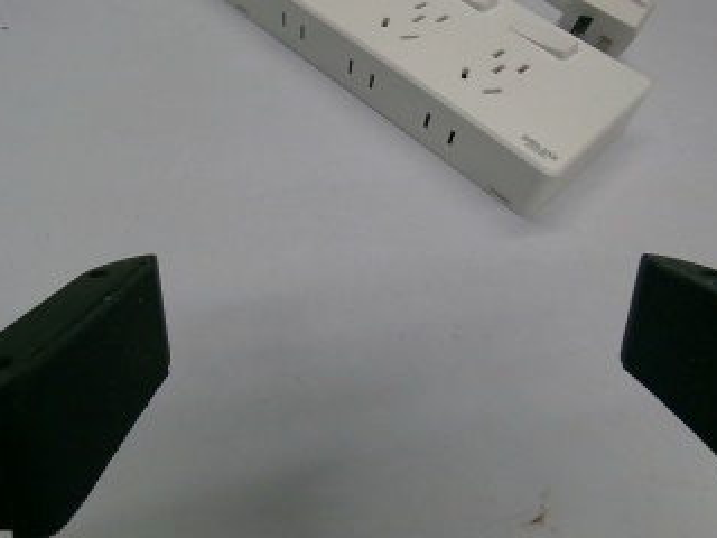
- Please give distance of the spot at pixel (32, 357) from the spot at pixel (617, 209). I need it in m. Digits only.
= 0.204
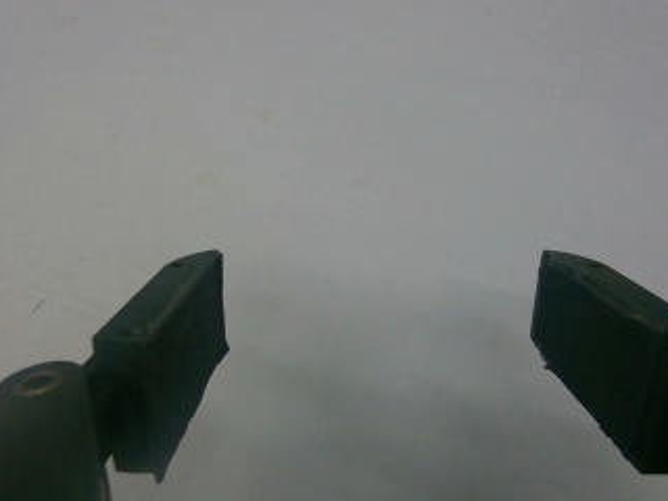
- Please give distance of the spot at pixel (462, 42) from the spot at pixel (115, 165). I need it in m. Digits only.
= 0.179
